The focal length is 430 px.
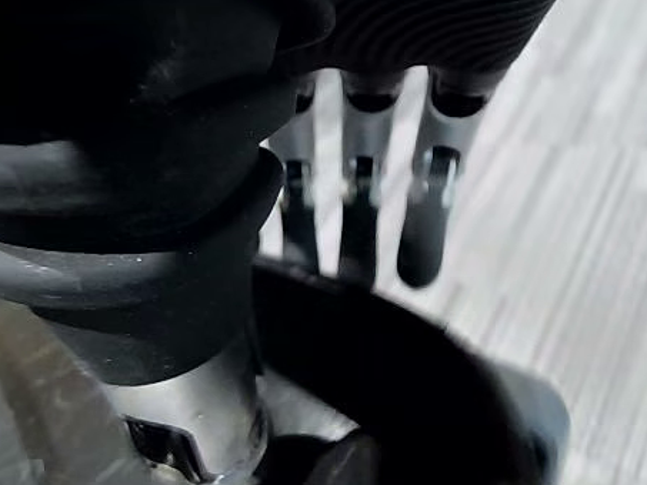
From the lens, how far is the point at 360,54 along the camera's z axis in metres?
0.086

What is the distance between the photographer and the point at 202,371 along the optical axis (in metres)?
0.083

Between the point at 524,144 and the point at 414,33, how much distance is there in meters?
0.733

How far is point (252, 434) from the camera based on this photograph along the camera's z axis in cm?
10.4

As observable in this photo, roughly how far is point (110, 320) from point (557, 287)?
610mm

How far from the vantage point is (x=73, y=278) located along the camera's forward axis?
61mm

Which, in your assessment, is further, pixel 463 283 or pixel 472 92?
pixel 463 283

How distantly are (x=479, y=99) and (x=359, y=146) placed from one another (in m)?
0.037

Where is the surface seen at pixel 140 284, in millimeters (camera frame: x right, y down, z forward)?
(-27, 6, 63)

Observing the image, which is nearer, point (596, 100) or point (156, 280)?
point (156, 280)

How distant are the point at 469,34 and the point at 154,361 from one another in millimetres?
84

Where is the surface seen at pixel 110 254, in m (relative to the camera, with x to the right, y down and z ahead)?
(-0.031, 0.002, 0.062)

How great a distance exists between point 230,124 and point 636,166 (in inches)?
29.00

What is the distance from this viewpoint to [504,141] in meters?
0.751

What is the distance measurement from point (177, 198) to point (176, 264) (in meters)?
0.010

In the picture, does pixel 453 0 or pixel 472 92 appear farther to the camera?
pixel 472 92

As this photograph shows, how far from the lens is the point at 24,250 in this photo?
0.198 ft

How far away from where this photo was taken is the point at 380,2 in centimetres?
7.3

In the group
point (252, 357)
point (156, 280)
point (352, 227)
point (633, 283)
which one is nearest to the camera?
point (156, 280)

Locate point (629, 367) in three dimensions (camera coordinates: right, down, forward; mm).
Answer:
(333, 137, 489)

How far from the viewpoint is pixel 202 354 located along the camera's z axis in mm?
81

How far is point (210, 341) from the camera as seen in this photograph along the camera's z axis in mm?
80

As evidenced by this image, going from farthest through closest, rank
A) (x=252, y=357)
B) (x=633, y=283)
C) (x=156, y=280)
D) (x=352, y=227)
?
1. (x=633, y=283)
2. (x=352, y=227)
3. (x=252, y=357)
4. (x=156, y=280)
